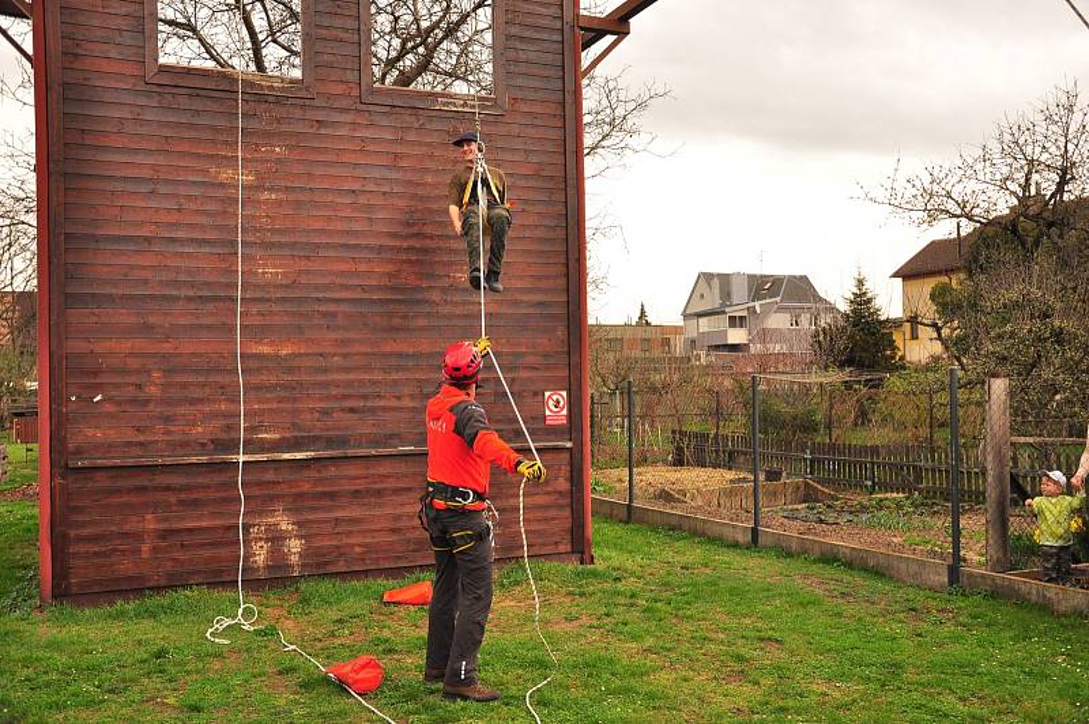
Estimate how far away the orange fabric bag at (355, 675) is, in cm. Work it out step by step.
Edge pixels: (327, 671), (384, 672)
Real span ≈ 36.5 cm
Apparent span = √((384 − 327)² + (672 − 671)²) = 57 px
Focal length ≈ 1010 px
Depth = focal length × real span ÷ apparent span = 1010 × 36.5 ÷ 57 = 646.8 cm
